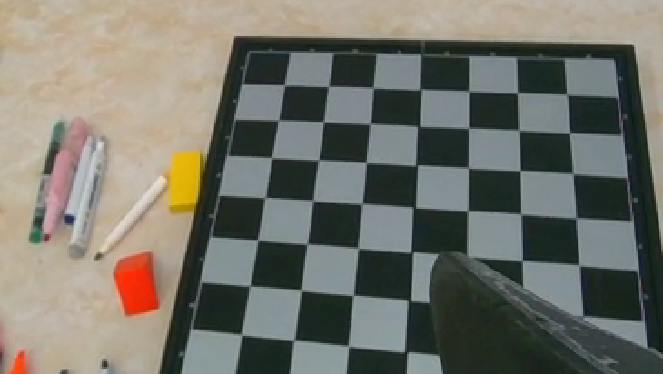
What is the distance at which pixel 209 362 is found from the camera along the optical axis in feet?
1.706

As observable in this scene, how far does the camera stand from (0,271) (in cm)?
58.4

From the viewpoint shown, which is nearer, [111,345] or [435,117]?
[111,345]

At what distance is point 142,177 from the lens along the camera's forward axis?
0.624 metres

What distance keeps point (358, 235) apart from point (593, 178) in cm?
16.8

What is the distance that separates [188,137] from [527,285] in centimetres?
28.6

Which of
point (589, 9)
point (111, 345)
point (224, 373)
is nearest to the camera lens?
point (224, 373)

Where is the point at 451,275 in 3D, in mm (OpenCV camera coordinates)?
(20, 15, 141)

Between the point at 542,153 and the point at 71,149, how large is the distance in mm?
369

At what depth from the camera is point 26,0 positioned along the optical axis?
29.19 inches

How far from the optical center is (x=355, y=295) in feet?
1.774

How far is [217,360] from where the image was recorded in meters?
0.520

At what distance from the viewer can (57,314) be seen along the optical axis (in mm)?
564

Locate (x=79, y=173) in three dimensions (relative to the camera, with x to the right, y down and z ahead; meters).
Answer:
(-0.208, -0.011, 0.623)

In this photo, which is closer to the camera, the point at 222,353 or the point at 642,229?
the point at 222,353

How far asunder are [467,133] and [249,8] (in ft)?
0.795

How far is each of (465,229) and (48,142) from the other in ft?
1.153

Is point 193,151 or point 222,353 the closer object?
point 222,353

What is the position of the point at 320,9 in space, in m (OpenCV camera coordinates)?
(-0.012, -0.160, 0.709)

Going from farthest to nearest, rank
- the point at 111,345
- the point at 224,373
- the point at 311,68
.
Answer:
the point at 311,68, the point at 111,345, the point at 224,373

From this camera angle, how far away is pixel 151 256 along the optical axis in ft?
1.894

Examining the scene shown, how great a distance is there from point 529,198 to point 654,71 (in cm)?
17.1

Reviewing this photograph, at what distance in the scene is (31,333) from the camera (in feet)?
1.827
